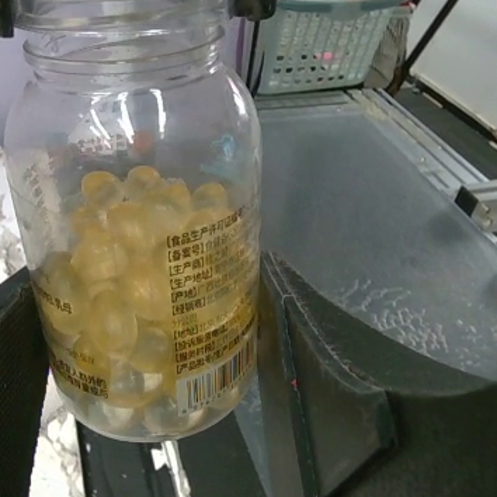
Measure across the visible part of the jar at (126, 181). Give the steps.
True size ≈ 4.7 cm
Opposite edges: (10, 181), (259, 181)
Size in pixels = 259 − 10 = 249 px
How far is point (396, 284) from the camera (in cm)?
58.5
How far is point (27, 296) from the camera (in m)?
0.11
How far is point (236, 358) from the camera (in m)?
0.12
